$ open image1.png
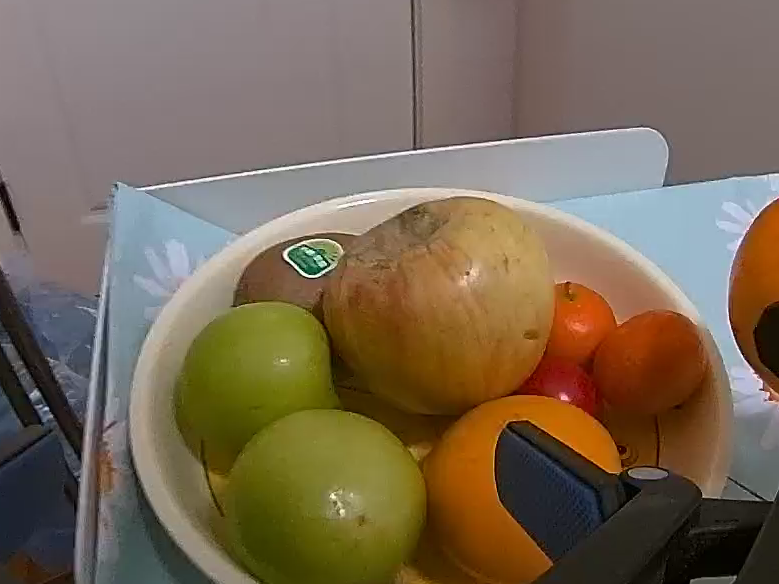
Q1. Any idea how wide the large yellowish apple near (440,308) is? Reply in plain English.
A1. The large yellowish apple near (440,308) is roughly 7.1 cm across.

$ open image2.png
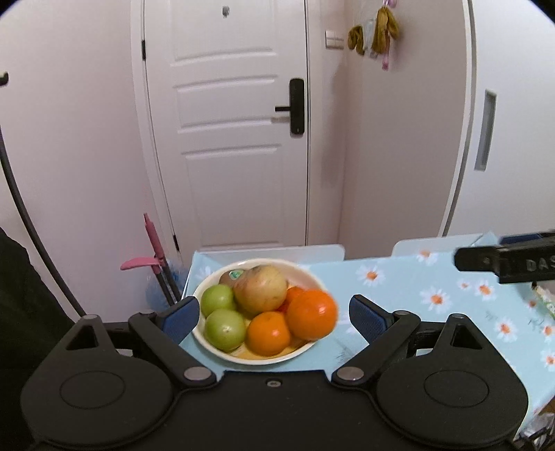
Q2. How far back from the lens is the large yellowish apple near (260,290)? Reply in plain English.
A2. The range from the camera to the large yellowish apple near (260,290) is 32.4 cm.

